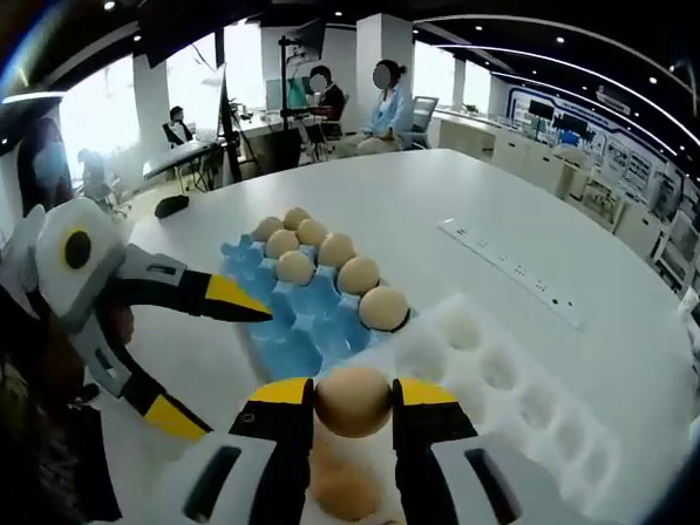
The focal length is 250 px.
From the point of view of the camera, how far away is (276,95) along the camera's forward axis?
3.278 m

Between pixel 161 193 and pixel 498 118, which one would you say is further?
pixel 498 118

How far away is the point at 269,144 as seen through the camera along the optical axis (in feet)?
6.729

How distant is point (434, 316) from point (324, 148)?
7.872ft

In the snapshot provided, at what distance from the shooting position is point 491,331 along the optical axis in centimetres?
20.2

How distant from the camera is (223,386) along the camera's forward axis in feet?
0.623

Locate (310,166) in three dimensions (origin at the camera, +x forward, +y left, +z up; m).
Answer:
(0.686, 0.118, 0.282)

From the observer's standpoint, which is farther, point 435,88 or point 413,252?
point 435,88

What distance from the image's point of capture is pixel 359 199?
1.605 feet

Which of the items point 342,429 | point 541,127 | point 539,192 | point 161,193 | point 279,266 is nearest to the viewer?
point 342,429

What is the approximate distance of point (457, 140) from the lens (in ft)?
8.718

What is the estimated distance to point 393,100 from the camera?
165.1 cm

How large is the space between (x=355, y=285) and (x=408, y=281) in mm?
92

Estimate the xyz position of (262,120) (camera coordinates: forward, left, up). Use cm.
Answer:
(211.8, 90.4, 146.4)

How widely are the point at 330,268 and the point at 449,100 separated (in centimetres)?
657.3

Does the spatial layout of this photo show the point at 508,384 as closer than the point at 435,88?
Yes

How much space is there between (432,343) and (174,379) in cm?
25.7

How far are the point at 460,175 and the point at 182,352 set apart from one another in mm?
764

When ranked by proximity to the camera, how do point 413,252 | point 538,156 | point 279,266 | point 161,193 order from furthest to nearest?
point 161,193
point 538,156
point 413,252
point 279,266

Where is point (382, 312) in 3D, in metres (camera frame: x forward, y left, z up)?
(0.209, -0.028, -0.043)

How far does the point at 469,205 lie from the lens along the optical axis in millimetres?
488

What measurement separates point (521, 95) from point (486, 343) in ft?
24.550

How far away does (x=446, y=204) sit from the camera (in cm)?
48.5
